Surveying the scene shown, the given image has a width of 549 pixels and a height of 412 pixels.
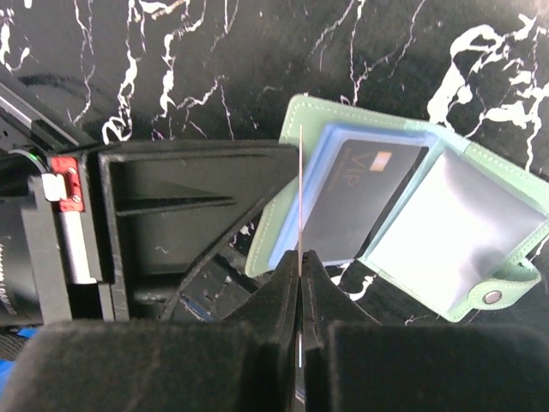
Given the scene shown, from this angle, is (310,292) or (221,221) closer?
(310,292)

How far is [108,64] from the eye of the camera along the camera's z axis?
28.8cm

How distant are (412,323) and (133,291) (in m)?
0.18

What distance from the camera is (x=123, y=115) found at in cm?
30.1

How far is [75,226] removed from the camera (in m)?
0.14

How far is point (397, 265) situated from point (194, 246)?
129 millimetres

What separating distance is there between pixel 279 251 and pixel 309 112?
7.8 cm

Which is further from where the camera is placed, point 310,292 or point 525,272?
point 525,272

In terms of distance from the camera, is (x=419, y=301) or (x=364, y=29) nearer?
(x=364, y=29)

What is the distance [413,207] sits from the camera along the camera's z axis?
0.21 metres

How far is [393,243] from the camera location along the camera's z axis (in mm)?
224

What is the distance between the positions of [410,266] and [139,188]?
0.526 feet

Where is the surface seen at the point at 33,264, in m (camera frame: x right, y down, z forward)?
(-0.086, 0.021, 0.140)

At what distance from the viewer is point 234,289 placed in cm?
32.6

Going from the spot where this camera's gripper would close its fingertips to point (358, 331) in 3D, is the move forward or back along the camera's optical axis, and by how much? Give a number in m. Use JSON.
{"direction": "back", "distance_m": 0.116}

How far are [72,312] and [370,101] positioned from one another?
0.17m

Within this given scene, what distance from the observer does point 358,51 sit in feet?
0.65

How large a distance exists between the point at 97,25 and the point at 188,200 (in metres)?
0.20

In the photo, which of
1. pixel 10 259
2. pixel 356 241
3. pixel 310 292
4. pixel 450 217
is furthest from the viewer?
pixel 356 241

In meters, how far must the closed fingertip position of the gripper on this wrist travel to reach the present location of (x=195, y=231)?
0.05

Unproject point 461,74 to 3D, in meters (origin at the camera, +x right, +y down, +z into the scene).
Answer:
(0.093, -0.065, 0.176)

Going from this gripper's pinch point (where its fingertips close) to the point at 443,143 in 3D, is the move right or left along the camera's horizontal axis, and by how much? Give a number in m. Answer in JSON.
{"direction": "right", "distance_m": 0.080}

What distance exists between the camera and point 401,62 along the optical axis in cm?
18.8

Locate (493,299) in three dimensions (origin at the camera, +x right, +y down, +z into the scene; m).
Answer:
(0.125, 0.054, 0.201)

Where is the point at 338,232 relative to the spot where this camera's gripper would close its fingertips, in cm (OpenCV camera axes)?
(2.6, -0.6, 5.9)

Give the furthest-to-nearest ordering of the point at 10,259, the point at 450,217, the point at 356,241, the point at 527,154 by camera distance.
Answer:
the point at 356,241 > the point at 450,217 > the point at 527,154 > the point at 10,259

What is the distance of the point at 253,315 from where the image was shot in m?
0.08
